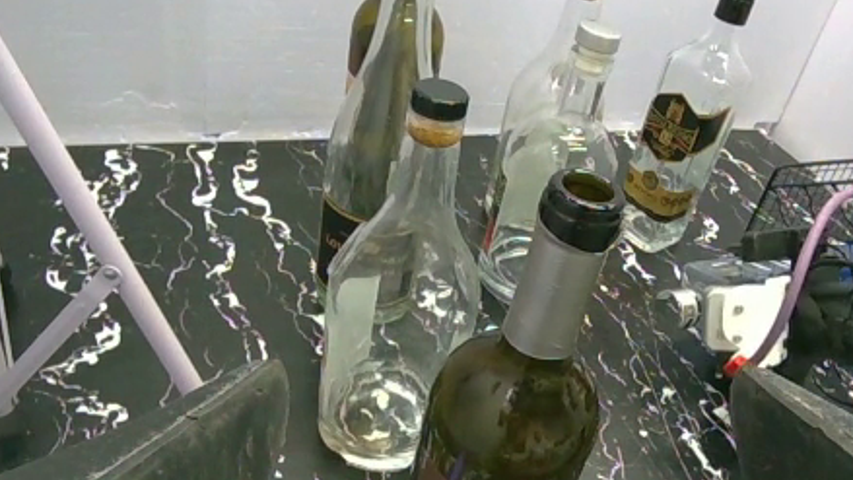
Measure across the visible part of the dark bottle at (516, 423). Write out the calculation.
Actual size ≈ 6.9 cm
Opposite edges: (434, 387), (587, 455)
Size in pixels = √((587 − 434)² + (455 − 387)²) = 167 px
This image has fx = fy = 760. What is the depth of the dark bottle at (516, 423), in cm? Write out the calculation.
Depth = focal length × actual size / size in pixels = 760 × 6.9 / 167 = 31.4 cm
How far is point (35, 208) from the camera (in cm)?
62.0
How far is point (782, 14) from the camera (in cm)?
99.7
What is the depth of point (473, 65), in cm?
84.7
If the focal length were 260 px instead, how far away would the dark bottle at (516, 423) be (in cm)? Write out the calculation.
Depth = focal length × actual size / size in pixels = 260 × 6.9 / 167 = 10.7 cm
